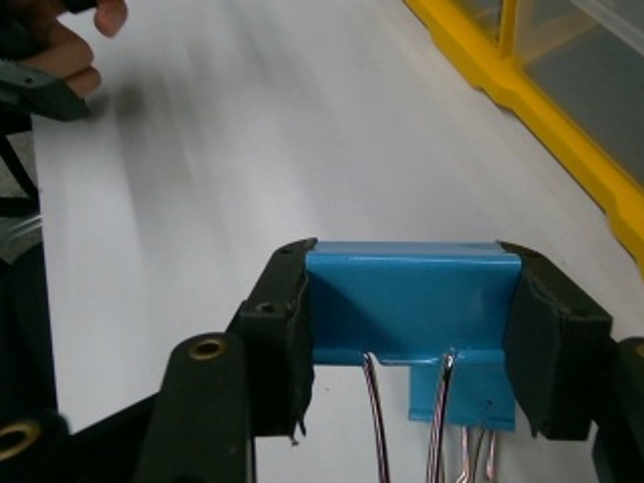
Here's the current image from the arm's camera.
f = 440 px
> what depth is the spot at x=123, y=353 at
Around 0.247 m
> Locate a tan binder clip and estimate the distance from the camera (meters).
Not in frame
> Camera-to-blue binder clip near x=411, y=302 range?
Around 0.078 m
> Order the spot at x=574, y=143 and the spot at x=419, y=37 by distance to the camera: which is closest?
The spot at x=574, y=143
